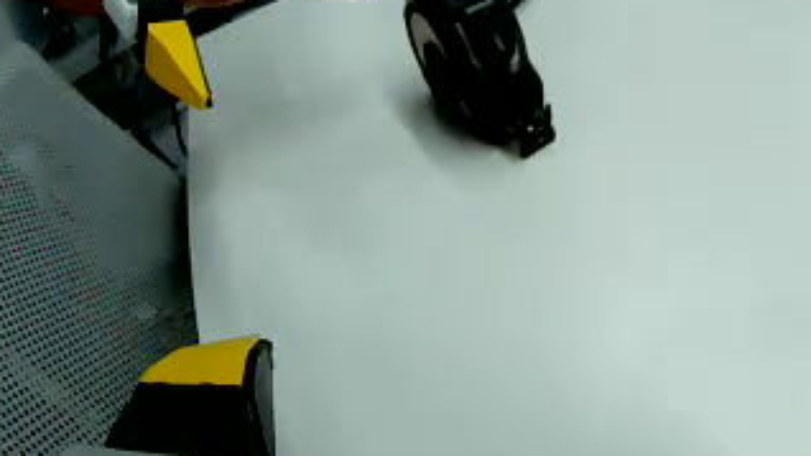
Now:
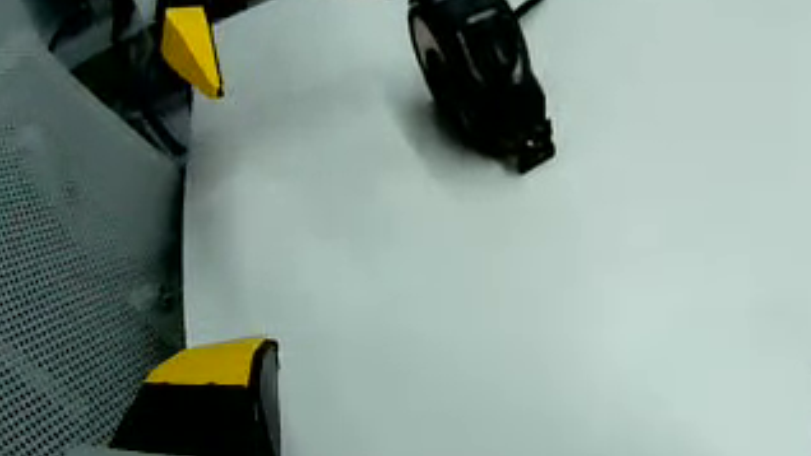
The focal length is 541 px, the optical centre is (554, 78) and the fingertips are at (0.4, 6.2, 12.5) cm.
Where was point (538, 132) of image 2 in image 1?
[538, 117]
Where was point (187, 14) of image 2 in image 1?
[170, 27]
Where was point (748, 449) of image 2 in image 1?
[751, 443]
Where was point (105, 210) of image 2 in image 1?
[107, 221]
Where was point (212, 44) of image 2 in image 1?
[198, 56]
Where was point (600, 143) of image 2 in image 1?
[597, 128]
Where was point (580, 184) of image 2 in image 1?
[580, 167]
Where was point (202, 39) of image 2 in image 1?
[187, 52]
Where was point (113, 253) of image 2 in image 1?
[119, 265]
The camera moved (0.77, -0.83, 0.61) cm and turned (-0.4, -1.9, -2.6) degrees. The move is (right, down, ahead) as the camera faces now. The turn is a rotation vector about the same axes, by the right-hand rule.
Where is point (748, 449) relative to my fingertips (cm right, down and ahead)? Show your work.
Same point in image 1: (751, 443)
Lens distortion: too large to triangulate
Depth by eye ≈ 14.6 cm
Right of the camera ≈ 6.7 cm
Down from the camera ≈ 12.9 cm
From the fingertips = (right, down, depth) − fingertips = (6.7, 12.9, 14.6) − (0.4, 6.2, 12.5) = (6.3, 6.7, 2.1) cm
Between the fingers? no
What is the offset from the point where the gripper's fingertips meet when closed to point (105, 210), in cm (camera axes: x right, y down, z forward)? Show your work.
Same point in image 1: (107, 221)
Lens distortion: too large to triangulate
Depth by eye ≈ 21.7 cm
Right of the camera ≈ -24.9 cm
Down from the camera ≈ 7.3 cm
From the fingertips = (right, down, depth) − fingertips = (-24.9, 7.3, 21.7) − (0.4, 6.2, 12.5) = (-25.3, 1.1, 9.2) cm
Between the fingers? no
